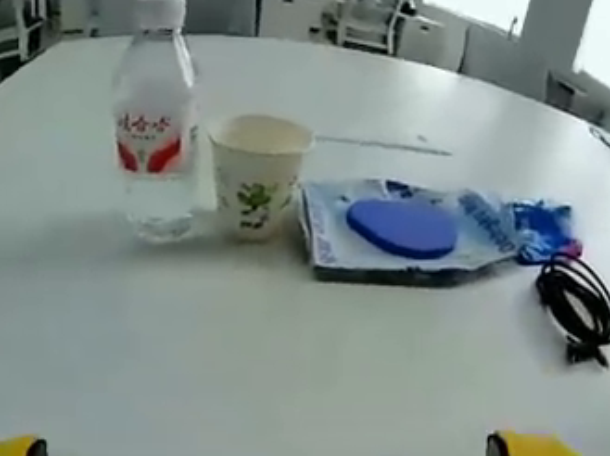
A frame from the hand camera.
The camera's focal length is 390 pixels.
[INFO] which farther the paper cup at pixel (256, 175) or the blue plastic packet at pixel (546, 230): the blue plastic packet
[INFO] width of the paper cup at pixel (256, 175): 2.3 inches
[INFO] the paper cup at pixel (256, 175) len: 3.8 inches
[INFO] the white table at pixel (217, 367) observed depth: 8.7 inches
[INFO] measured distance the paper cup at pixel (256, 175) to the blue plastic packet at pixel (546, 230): 13.6 inches
